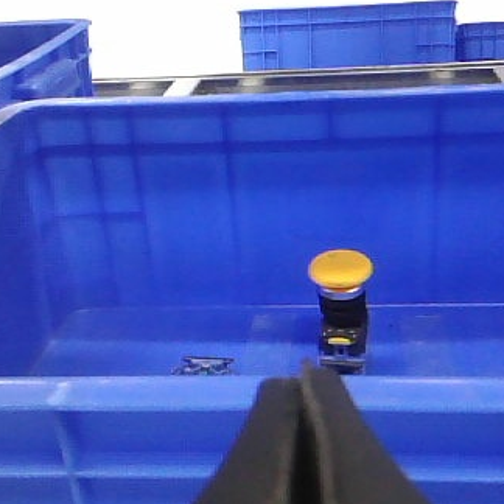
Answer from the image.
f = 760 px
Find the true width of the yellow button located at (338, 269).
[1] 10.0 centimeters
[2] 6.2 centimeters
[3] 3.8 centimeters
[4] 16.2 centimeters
3
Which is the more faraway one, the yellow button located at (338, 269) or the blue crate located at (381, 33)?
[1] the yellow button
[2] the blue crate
2
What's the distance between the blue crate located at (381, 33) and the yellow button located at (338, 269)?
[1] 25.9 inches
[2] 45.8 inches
2
